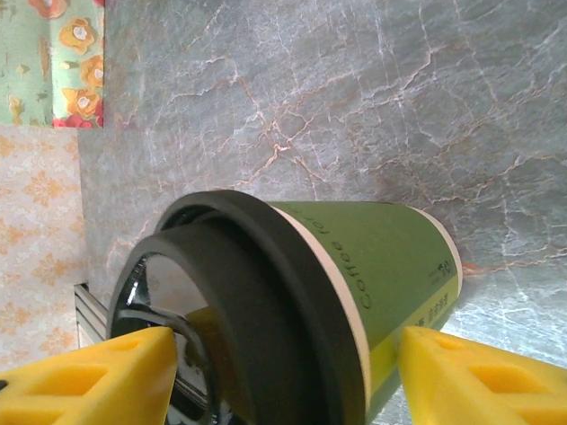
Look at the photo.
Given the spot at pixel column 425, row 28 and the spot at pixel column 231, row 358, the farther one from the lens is the spot at pixel column 425, row 28.
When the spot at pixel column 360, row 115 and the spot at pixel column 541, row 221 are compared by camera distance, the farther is the spot at pixel column 360, row 115.
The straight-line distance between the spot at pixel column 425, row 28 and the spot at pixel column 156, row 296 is 15.4 centimeters.
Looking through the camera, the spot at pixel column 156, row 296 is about 9.9 centimeters away.
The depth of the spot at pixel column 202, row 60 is 27.6 centimeters.
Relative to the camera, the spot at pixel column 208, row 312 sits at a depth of 8.0 centimeters.
